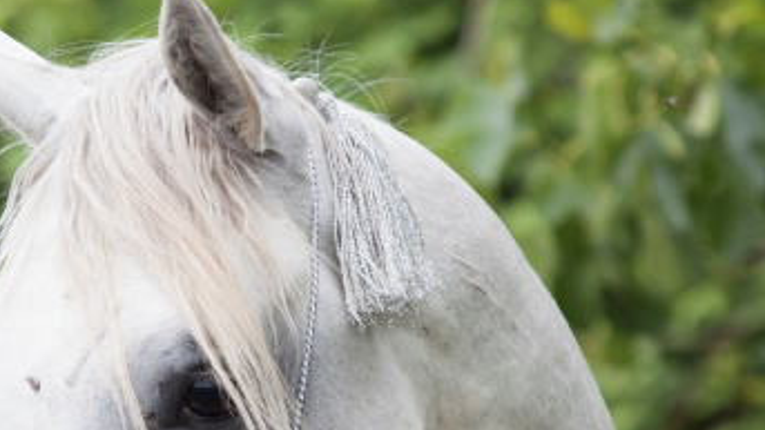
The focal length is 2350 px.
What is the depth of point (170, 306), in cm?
134.1
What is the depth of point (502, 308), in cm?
148.0
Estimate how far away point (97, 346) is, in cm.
133.6
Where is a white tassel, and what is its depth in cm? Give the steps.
Pixel: (371, 223)
Edges: (328, 92), (395, 317)
Span in pixels = √((395 - 328)² + (317 - 92)²) = 235 px
Actual span ≈ 14.1 cm
Depth = focal length · actual span / span in pixels = 2350 · 14.1 / 235 = 141.0 cm
